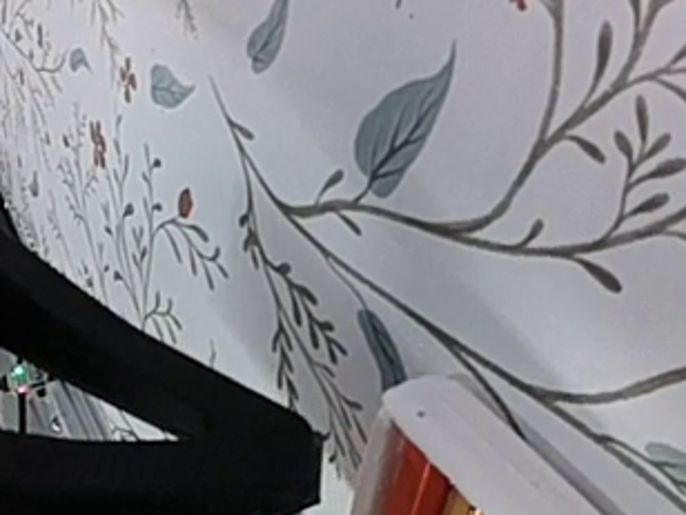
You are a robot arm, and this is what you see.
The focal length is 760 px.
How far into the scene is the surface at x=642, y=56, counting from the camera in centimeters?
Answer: 8.3 cm
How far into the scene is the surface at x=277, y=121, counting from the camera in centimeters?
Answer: 15.6 cm
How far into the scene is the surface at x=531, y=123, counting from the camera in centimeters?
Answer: 10.0 cm
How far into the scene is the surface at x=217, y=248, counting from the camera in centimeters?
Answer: 19.3 cm
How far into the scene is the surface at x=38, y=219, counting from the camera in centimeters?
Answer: 38.3 cm
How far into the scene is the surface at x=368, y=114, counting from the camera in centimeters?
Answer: 13.0 cm
